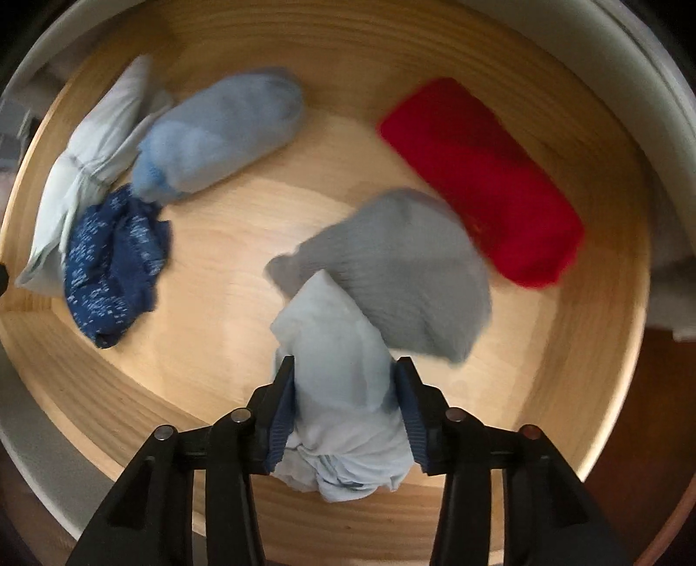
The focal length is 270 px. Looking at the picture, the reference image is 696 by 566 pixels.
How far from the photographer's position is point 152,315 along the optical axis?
13.4cm

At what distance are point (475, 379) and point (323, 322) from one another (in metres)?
0.10

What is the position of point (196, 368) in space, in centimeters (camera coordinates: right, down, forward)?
(-9.2, 4.4, 13.8)

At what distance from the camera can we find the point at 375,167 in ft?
0.46

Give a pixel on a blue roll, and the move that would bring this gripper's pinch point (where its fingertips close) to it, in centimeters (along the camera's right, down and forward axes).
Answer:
(222, 135), offset (-5.8, -10.8, -3.5)

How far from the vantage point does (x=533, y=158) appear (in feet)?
0.49

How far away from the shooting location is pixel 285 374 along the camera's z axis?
9.9 centimetres

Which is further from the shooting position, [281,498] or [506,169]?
[281,498]

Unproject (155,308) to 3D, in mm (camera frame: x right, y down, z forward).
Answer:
(-120, 8, 134)

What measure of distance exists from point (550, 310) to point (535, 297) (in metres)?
0.01

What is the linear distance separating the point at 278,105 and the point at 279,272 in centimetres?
8.4

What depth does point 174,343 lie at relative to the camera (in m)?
0.14

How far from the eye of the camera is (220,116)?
0.302 feet

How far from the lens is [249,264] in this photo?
138 millimetres

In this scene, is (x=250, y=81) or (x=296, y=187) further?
(x=296, y=187)

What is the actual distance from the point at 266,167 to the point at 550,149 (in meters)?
0.22

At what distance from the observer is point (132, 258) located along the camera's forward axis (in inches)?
5.02

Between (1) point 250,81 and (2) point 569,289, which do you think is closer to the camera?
(1) point 250,81

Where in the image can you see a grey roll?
(404, 279)
